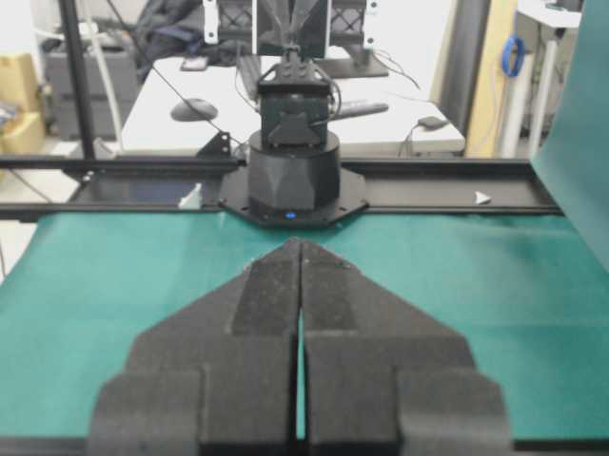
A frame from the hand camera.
Out of the spot at x=601, y=351 and the spot at x=276, y=347, closest to the camera is the spot at x=276, y=347.
As far as I can tell, the spot at x=513, y=404 is 525 mm from the camera.
The distance from the camera to the spot at x=564, y=106 is 751 mm.
Along the camera's viewing axis, the spot at x=583, y=370 is 562 mm out.
In this image, the depth of the spot at x=188, y=174 is roughly 931 mm.
